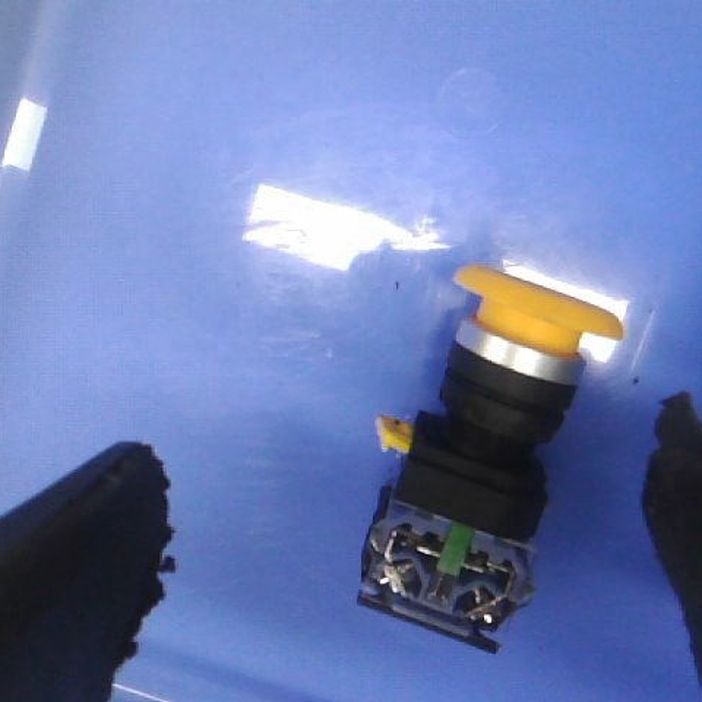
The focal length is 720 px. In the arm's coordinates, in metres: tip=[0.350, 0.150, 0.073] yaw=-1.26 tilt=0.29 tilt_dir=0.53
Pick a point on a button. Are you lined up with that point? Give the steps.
Button: pixel (486, 452)
Going straight down, the gripper lands at: (413, 451)
Gap right in the picture ~ 0.017 m
Gap up in the picture ~ 0.000 m
Picture right, in the arm's axes = (cos(yaw), sin(yaw)) = (cos(-1.26), sin(-1.26)) = (0.306, -0.952)
Picture up, in the arm's axes = (-sin(yaw), cos(yaw)) = (0.952, 0.306)
Move = gap right * picture right + gap up * picture up = 0.017 * (0.306, -0.952) + 0.000 * (0.952, 0.306) = (0.005, -0.016) m
New position = tip + move = (0.350, 0.150) + (0.005, -0.016) = (0.355, 0.134) m
Length of the move = sqrt(0.005**2 + (-0.016)**2) = 0.017 m
Lined up (within 0.02 m)? 0.017 < 0.02, so yes
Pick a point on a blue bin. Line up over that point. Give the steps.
Blue bin: pixel (201, 353)
Going straight down, the gripper lands at: (413, 451)
Gap right in the picture ~ -0.056 m
Gap up in the picture ~ 0.018 m
Picture right, in the arm's axes = (cos(yaw), sin(yaw)) = (cos(-1.26), sin(-1.26)) = (0.306, -0.952)
Picture up, in the arm's axes = (-sin(yaw), cos(yaw)) = (0.952, 0.306)
Move = gap right * picture right + gap up * picture up = -0.056 * (0.306, -0.952) + 0.018 * (0.952, 0.306) = (0.000, 0.059) m
New position = tip + move = (0.350, 0.150) + (0.000, 0.059) = (0.350, 0.209) m
Length of the move = sqrt(0.000**2 + 0.059**2) = 0.059 m
Lined up to begin with (within 0.02 m)? 0.059 >= 0.02, so no
